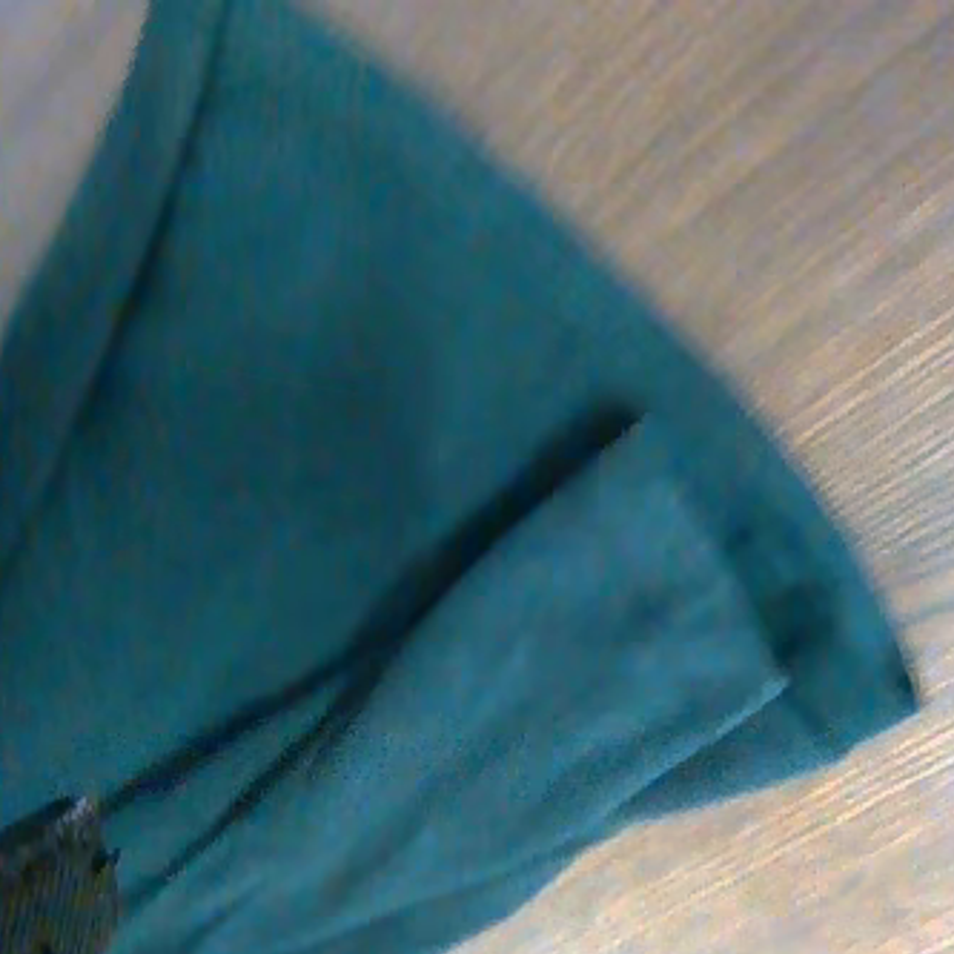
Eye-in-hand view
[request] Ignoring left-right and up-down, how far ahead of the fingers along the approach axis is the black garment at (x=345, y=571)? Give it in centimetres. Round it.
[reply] 19 cm
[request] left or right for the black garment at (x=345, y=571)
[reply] left
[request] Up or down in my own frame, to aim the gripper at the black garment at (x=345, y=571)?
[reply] down
